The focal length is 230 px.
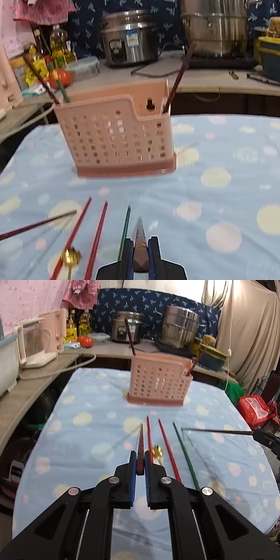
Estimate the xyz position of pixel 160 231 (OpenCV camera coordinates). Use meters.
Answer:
(0.027, 0.121, 0.295)

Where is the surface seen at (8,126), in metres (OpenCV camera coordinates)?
(-0.383, -0.056, 0.613)

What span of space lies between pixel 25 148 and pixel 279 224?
0.610 meters

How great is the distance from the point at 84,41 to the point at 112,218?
1253mm

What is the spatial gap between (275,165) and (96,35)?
1.225 meters

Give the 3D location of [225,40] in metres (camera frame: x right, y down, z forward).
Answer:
(0.314, -0.390, 0.797)

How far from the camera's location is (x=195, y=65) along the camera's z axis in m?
0.863

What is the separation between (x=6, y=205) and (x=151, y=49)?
0.881m

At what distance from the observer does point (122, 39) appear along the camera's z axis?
37.36 inches

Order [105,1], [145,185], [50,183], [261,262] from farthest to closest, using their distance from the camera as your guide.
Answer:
[105,1] > [50,183] > [145,185] > [261,262]

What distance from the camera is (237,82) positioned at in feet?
2.319

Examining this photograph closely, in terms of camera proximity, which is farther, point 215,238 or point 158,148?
point 158,148

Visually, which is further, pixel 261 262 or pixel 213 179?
pixel 213 179

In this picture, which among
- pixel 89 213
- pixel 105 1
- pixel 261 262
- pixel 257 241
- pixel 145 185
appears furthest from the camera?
pixel 105 1

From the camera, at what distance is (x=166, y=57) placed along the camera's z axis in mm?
1127

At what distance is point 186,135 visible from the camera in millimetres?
502

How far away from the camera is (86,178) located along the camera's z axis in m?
0.426

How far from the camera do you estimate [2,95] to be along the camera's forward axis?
725mm

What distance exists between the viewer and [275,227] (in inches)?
10.30

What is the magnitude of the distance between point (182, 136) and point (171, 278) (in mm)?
437

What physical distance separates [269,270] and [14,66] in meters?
1.154

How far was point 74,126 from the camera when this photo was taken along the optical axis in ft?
1.252

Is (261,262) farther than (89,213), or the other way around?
(89,213)
